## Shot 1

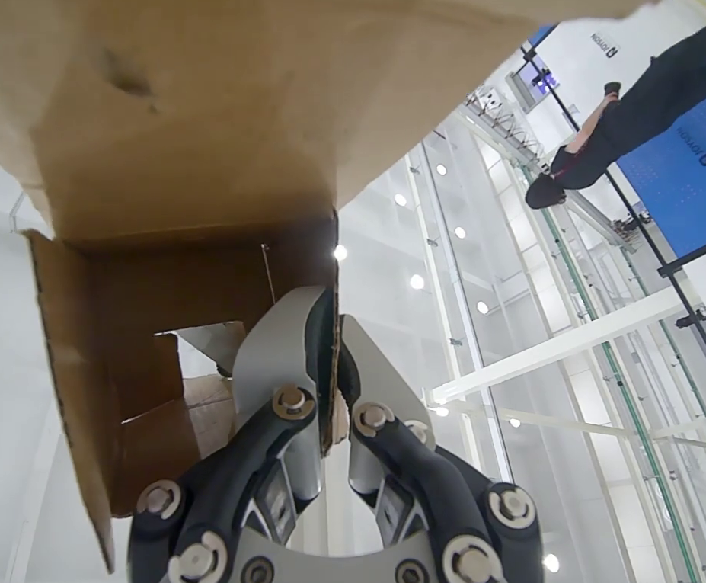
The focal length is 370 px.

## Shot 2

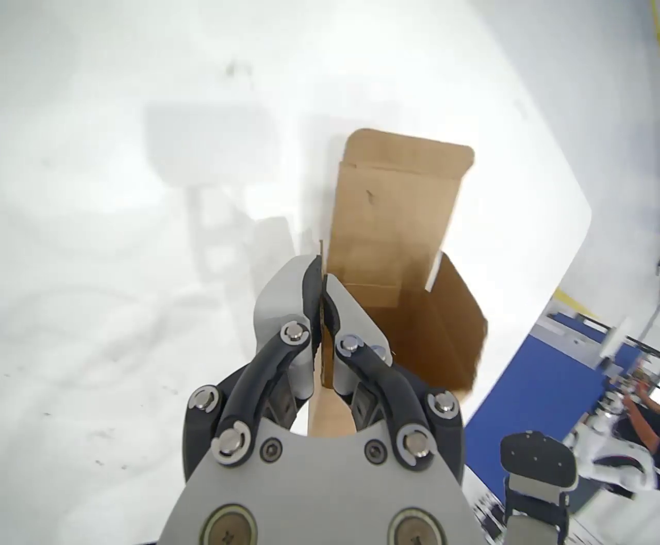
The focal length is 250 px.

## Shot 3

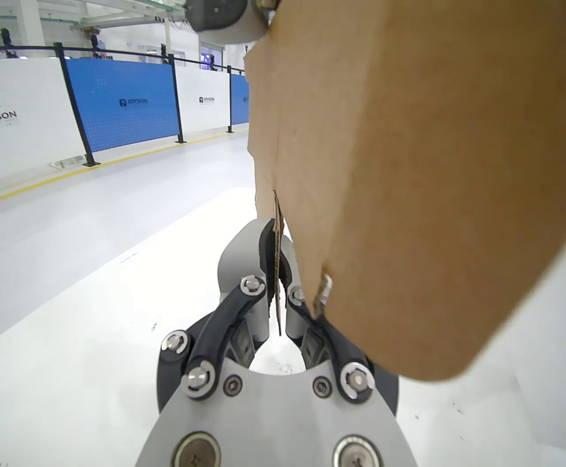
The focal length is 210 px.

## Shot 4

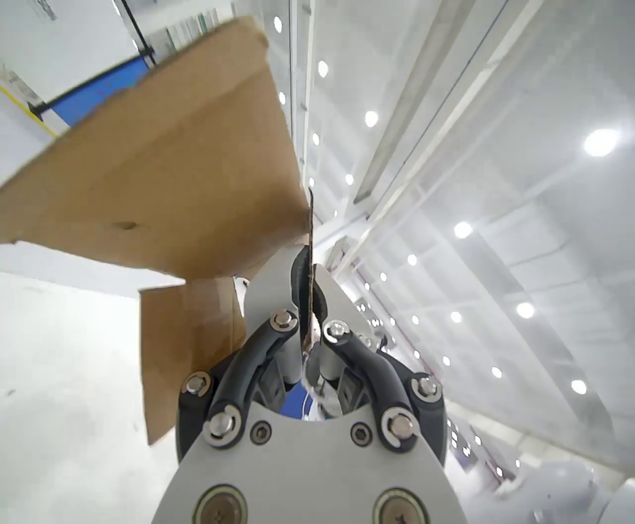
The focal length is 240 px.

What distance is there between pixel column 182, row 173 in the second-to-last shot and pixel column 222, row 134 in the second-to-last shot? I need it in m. Approximately 2.3 metres.
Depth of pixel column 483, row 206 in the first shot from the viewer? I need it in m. That's 7.0 metres.
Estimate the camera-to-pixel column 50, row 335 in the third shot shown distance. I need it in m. The camera is 0.2 metres from pixel column 50, row 335 in the third shot shown.
